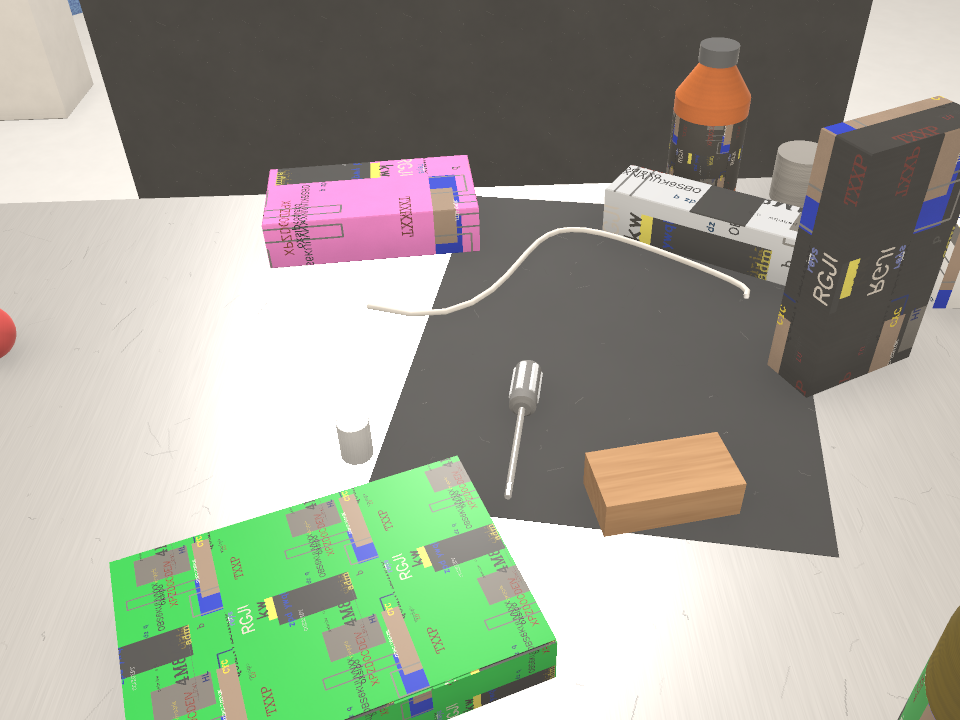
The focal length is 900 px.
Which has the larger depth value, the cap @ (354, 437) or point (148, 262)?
point (148, 262)
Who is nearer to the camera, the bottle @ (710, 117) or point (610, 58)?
bottle @ (710, 117)
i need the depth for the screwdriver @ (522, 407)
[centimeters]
56.0
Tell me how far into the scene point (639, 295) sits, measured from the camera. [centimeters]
66.8
